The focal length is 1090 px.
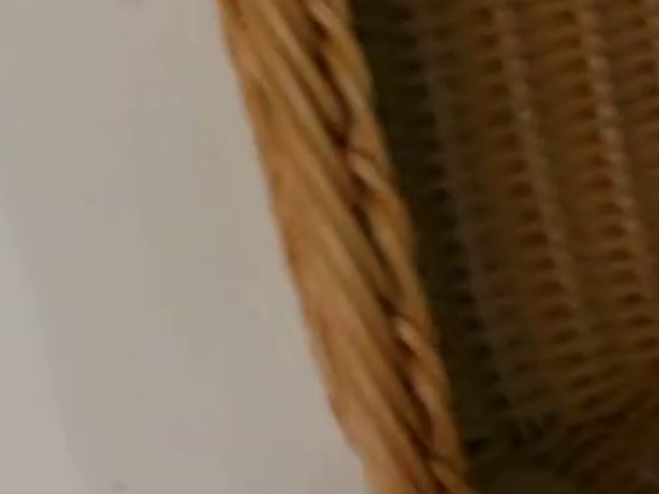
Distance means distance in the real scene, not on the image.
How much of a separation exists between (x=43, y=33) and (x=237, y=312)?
0.065 metres

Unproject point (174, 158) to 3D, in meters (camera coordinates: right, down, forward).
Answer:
(-0.031, -0.018, 0.220)

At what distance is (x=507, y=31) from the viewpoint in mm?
230

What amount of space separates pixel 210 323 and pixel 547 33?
94mm

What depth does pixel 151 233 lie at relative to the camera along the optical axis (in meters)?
0.216

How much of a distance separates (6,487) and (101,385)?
0.96 inches

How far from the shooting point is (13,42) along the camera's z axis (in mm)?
209

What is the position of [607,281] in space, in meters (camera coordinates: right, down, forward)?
(0.060, 0.008, 0.235)

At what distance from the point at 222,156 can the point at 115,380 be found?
50 mm

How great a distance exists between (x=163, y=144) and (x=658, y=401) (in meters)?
0.116

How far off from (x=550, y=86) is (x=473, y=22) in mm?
22

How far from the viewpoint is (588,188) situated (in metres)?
0.235

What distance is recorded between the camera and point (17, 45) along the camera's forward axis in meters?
0.210

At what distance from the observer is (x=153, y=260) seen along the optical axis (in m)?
0.215

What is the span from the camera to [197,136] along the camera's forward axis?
0.728ft

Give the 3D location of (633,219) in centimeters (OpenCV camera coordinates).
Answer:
(6.6, -0.6, 23.8)

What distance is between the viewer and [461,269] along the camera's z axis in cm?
22.4

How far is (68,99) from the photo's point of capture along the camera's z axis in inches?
8.36
